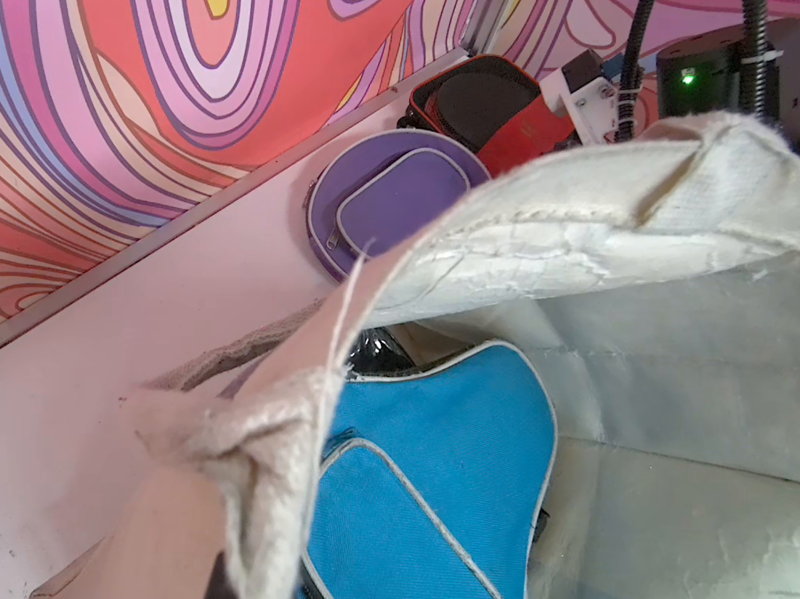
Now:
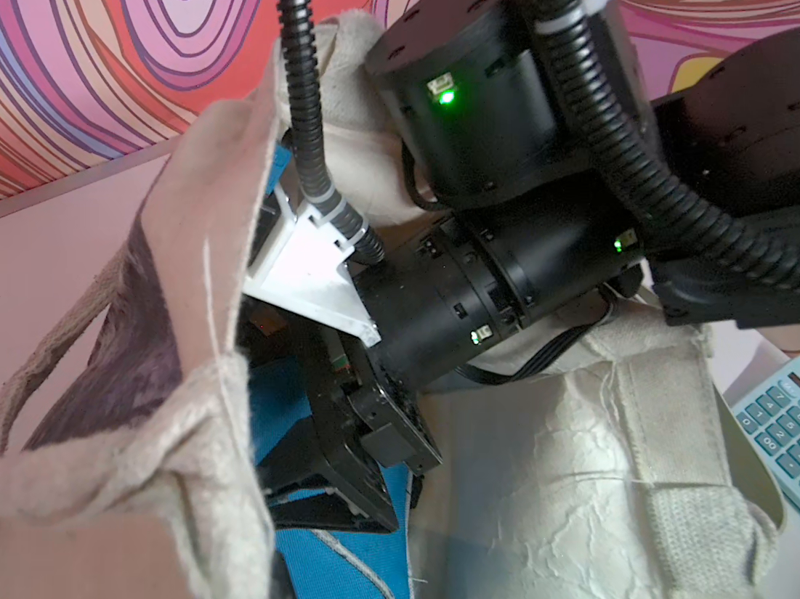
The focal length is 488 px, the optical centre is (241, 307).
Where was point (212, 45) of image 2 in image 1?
[245, 102]
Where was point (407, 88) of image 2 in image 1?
moved
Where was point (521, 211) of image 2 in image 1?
moved
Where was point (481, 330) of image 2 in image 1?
moved
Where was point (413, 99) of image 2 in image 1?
moved
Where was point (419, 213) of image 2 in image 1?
moved
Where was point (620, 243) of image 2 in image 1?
moved
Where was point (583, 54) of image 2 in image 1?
moved
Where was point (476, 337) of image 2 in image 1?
moved
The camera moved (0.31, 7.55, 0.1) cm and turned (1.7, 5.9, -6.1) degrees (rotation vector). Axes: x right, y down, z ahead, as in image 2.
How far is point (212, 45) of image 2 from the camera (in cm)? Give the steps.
Match in image 1: (245, 102)
Lens distortion: small, but non-square pixels can throw off triangulation
Depth: about 54.3 cm
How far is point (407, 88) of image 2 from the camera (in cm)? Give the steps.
Match in image 1: it moved, so can't triangulate
Depth: about 15.1 cm
